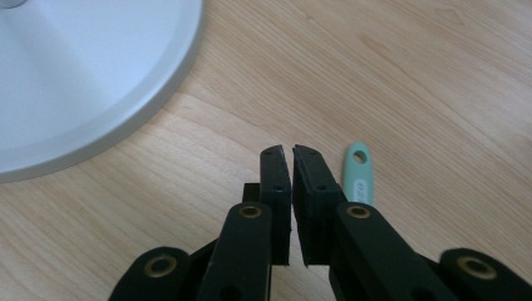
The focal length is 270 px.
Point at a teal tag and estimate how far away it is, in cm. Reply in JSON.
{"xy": [359, 174], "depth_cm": 14.1}
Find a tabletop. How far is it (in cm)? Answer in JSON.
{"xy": [438, 75], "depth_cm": 17.0}
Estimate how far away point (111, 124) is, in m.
0.135
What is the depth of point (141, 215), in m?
0.132
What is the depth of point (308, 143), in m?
0.150
